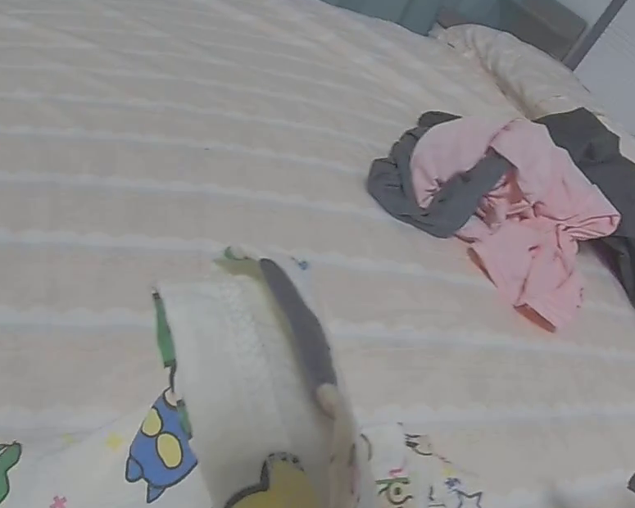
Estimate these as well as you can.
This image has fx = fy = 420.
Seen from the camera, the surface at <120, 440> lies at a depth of 15 cm.
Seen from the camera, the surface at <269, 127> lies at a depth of 53 cm.
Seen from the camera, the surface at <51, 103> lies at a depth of 45 cm.
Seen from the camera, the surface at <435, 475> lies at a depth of 25 cm.
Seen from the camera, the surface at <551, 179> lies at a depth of 50 cm.
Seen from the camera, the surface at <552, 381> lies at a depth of 38 cm.
